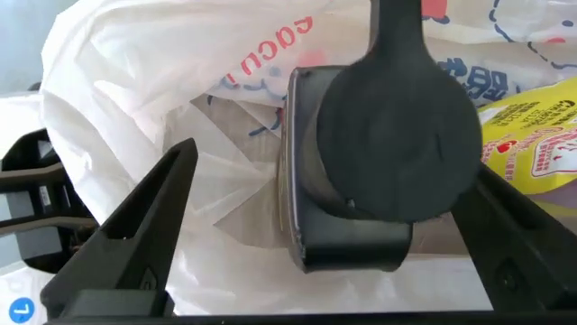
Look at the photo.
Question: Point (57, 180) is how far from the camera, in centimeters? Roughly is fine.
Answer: ~67 cm

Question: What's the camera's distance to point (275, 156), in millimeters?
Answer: ~188 mm

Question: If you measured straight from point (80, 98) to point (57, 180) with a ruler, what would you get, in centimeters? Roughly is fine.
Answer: ~68 cm

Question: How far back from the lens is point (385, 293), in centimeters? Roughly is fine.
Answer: ~16 cm

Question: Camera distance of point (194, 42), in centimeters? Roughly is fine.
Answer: ~15 cm

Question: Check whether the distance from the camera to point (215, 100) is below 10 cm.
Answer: No

